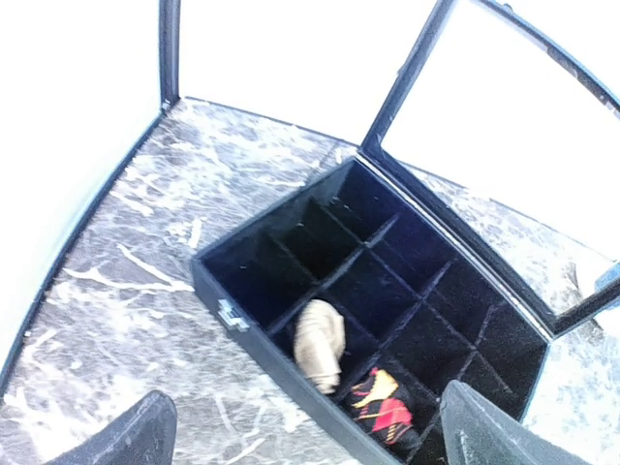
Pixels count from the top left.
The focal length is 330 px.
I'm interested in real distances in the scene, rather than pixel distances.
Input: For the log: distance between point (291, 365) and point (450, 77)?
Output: 34.4 cm
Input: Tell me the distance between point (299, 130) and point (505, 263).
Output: 37.3 cm
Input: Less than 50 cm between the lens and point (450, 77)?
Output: yes
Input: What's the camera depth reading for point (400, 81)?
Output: 32.2 cm
